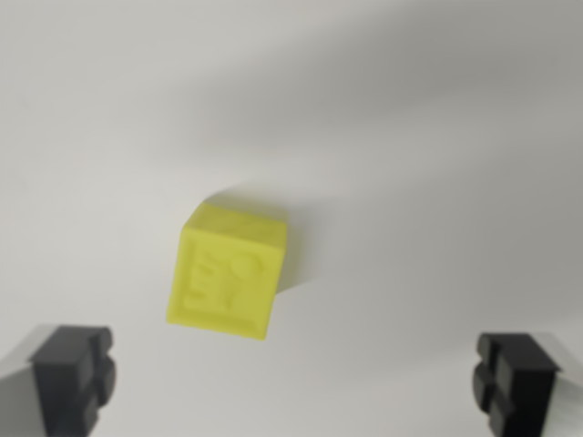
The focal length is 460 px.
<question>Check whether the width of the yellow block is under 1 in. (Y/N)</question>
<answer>N.</answer>
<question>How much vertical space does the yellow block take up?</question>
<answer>2.0 in.</answer>
